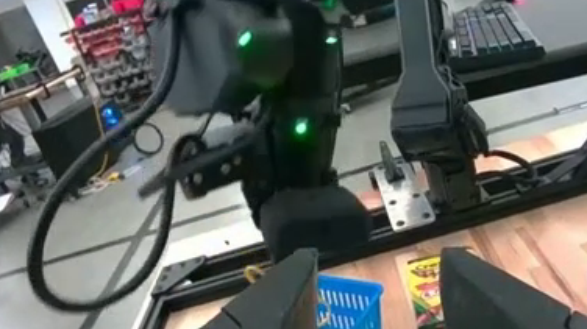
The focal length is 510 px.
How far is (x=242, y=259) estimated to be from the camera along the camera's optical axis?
0.632 m

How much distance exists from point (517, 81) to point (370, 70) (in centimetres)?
25.0

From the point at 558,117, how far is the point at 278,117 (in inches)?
106.18

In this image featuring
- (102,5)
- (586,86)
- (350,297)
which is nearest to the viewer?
(350,297)

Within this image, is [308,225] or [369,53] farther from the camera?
[369,53]

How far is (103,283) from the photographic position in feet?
8.627

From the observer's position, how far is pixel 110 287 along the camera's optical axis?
257.2cm

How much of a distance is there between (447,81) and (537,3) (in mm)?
781

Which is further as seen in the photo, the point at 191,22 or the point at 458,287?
the point at 191,22

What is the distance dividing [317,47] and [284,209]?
109 millimetres

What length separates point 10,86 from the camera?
171.93 inches

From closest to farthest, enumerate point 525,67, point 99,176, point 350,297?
point 350,297 < point 525,67 < point 99,176

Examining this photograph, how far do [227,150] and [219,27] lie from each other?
8.9 centimetres

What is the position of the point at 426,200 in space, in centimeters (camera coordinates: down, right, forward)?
(4.3, 15.9, 59.0)

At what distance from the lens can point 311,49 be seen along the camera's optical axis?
0.326 meters

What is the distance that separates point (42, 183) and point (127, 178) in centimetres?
71.1

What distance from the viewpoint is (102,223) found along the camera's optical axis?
3.363 m

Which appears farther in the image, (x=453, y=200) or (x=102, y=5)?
(x=102, y=5)

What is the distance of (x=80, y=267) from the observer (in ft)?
9.473

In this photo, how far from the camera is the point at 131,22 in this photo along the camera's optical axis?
17.220 ft

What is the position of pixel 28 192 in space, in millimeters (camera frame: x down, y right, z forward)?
(222, -2055, 4107)

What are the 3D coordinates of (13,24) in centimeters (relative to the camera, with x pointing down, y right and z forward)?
(-131.8, -261.8, 498.3)

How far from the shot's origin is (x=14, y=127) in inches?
171.02
